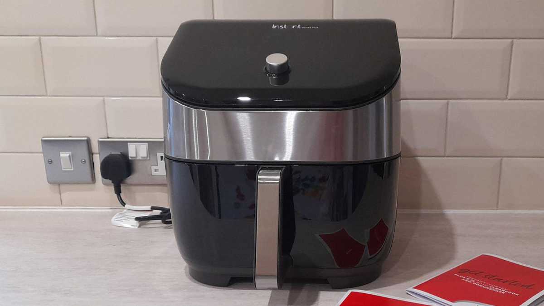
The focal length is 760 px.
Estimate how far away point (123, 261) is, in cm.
108.9
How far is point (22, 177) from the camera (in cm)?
131.0
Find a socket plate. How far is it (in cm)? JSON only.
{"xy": [135, 164], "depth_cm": 128.1}
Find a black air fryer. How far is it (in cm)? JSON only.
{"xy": [283, 148], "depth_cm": 92.9}
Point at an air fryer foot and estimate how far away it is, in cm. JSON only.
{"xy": [356, 279], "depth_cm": 99.5}
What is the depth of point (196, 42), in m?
1.020
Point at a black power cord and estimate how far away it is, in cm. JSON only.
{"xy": [121, 172], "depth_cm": 126.5}
